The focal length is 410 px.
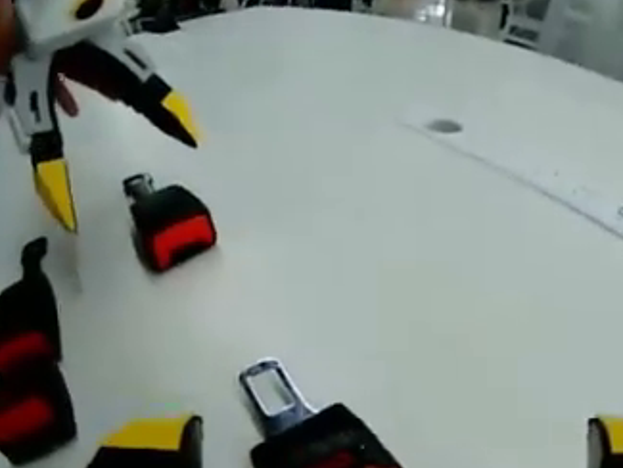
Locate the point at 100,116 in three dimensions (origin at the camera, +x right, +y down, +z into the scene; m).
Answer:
(-0.345, -0.187, 0.571)

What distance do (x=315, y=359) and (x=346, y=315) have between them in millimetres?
35

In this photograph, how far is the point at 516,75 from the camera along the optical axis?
62.1 centimetres

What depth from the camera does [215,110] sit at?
0.514 meters

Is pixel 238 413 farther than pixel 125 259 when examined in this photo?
No

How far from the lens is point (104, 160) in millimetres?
429

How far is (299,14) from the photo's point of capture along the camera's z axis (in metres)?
1.285

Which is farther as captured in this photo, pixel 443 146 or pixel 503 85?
pixel 503 85

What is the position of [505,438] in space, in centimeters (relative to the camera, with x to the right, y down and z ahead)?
(8.7, 9.6, 15.5)

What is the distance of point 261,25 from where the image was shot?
110.2cm

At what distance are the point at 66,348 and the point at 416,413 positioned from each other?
0.212 meters

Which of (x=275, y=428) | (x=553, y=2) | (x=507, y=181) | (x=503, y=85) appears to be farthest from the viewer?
(x=553, y=2)

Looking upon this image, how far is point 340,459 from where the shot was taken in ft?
0.435

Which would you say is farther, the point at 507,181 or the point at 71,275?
the point at 507,181

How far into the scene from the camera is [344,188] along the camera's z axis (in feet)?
1.095

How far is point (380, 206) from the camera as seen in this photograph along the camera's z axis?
1.020 ft

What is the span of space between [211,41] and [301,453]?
1.062 meters

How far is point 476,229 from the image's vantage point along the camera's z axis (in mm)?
281

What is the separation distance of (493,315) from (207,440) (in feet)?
0.559

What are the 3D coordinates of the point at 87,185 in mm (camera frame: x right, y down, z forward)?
(-242, -52, 385)

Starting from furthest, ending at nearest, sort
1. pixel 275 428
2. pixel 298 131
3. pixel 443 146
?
pixel 298 131 > pixel 443 146 > pixel 275 428

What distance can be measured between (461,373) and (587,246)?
0.525 ft

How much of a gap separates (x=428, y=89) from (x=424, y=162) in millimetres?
236
